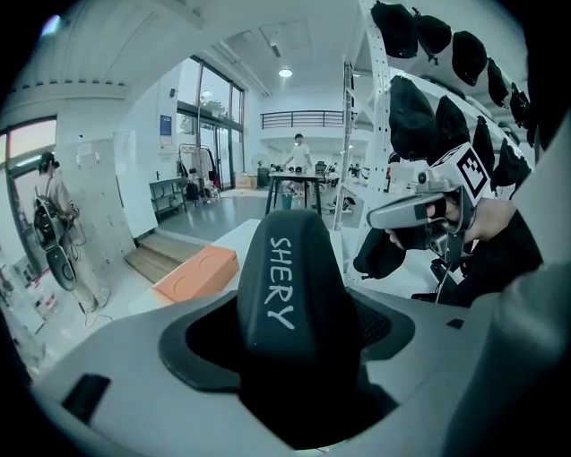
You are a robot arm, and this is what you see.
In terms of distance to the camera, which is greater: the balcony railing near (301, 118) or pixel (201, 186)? the balcony railing near (301, 118)
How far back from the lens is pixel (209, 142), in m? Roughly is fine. 3.6m
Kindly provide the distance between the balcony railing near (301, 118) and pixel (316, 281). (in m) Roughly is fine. 6.5m
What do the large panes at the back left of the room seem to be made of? Clear glass
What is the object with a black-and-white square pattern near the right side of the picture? It is a hand-held gripper device with a marker on it, held in someone's hand.
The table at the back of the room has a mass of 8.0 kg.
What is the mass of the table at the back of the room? 8.0 kg
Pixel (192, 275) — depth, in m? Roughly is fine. 0.3m
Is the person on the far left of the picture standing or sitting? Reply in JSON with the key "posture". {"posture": "standing"}
